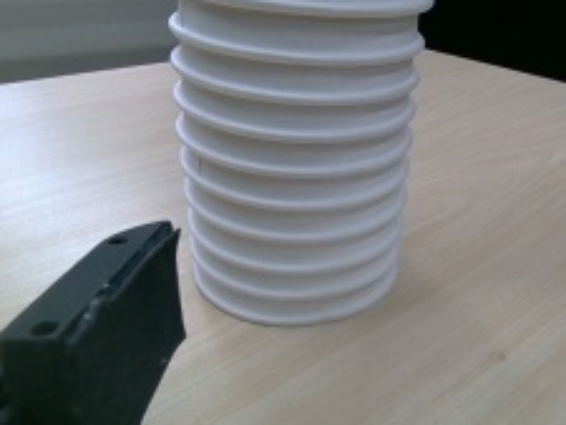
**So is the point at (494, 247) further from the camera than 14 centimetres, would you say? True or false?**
true

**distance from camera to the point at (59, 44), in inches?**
61.8 inches

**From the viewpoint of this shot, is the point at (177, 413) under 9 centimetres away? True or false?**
false

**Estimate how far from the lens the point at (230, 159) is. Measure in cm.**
17.9 centimetres

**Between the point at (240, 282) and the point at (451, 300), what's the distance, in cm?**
8.5 centimetres

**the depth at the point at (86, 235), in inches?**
10.3 inches

